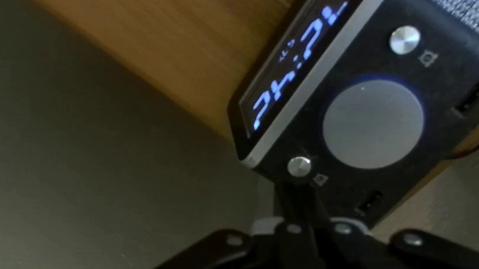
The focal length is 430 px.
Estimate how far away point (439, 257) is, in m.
0.111
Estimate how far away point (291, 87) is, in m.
0.183
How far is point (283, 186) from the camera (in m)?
0.161
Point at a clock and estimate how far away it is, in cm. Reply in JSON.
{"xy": [361, 91], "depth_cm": 16.8}
